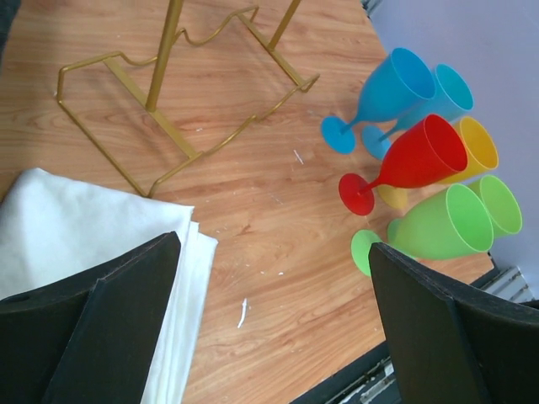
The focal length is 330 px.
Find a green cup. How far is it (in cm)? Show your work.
Location: (497, 197)
Edges: (483, 177), (513, 233)
Size in the image = sqrt((513 - 483)^2 + (233 - 177)^2) = 64 px
True size ≈ 8.1 cm
Distance from the camera = focal length * true size / size in the image = 330 * 8.1 / 64 = 41.8 cm
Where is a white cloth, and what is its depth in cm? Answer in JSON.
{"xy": [64, 226], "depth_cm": 31.1}
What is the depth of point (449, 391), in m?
0.080
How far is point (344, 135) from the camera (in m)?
0.577
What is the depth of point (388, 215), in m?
0.562
